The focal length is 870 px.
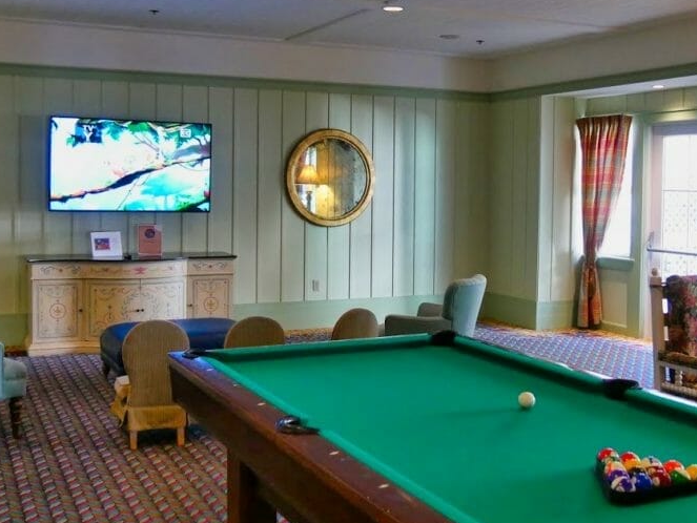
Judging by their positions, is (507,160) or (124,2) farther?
(507,160)

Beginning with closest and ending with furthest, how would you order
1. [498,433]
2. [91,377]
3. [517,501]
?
[517,501] → [498,433] → [91,377]

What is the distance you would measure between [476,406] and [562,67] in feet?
20.1

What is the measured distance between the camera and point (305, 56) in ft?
27.5

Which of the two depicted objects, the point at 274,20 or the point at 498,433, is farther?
the point at 274,20

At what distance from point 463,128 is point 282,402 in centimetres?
692

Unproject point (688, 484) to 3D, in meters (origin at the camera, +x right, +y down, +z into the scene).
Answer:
(0.79, 0.52, 2.04)

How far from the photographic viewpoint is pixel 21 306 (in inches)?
298

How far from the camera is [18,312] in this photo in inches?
298

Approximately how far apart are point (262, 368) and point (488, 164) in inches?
254

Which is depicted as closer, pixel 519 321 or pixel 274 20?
pixel 274 20

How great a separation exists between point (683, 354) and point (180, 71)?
5169 mm

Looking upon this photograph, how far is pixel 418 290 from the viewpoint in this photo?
9181 millimetres

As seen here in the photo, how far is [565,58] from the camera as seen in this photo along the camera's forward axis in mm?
8222

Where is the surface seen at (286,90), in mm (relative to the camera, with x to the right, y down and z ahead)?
(-602, -1661, 8387)

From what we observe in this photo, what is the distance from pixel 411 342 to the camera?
3.90 meters

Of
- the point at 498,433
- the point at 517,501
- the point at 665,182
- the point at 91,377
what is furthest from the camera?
the point at 665,182

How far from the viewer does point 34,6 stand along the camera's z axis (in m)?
6.78

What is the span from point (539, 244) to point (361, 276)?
182 centimetres

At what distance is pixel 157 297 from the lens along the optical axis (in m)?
7.43

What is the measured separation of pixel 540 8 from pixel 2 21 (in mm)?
4450

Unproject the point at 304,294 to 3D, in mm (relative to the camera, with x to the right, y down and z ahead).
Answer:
(-434, 323, 8624)

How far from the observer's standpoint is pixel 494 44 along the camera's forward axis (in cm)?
828
